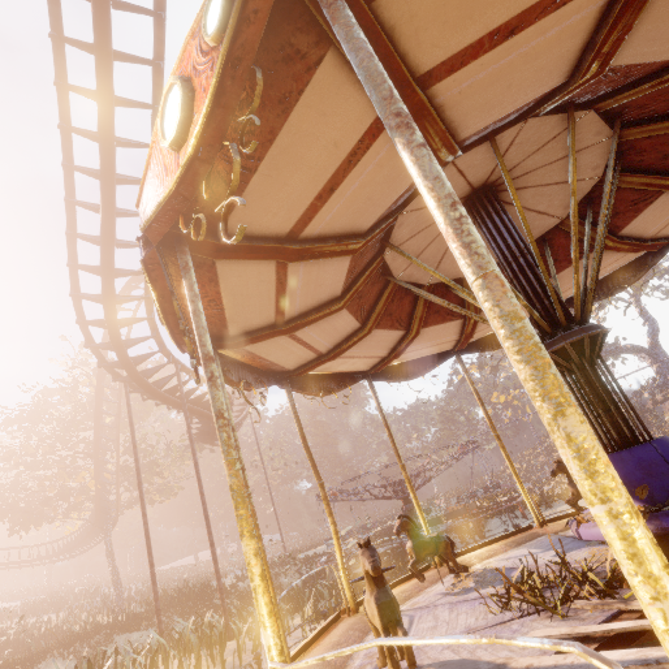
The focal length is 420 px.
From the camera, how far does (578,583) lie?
159 inches

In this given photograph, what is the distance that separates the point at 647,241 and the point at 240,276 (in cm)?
592

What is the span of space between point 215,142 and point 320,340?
3.56 metres

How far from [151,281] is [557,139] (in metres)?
4.27

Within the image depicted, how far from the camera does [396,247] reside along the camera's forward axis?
4765 mm

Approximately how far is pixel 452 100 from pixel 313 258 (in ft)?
5.28

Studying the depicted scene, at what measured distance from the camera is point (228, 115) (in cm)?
224

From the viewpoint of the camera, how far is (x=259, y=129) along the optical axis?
8.73ft

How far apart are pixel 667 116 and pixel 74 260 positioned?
13.4 metres

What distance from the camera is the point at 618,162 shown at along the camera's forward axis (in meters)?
4.85

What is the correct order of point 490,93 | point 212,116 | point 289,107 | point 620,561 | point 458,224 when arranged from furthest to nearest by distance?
point 490,93 → point 289,107 → point 212,116 → point 458,224 → point 620,561

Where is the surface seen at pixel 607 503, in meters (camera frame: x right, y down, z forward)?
(0.67, 0.42, 1.05)

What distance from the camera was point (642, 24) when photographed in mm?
2924

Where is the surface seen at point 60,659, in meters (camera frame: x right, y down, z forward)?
(-11.33, 13.39, 16.03)

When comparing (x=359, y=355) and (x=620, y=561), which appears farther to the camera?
(x=359, y=355)

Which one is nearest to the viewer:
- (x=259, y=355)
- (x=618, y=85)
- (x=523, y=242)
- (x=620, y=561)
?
(x=620, y=561)

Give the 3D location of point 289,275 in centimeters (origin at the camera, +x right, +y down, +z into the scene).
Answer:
(-45, -56, 402)

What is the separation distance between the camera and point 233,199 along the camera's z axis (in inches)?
89.4

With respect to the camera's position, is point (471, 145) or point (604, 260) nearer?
point (471, 145)

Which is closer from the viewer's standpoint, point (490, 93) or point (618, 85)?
point (490, 93)

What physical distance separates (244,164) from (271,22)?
32.4 inches

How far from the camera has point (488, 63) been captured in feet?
8.95

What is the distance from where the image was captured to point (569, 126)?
156 inches
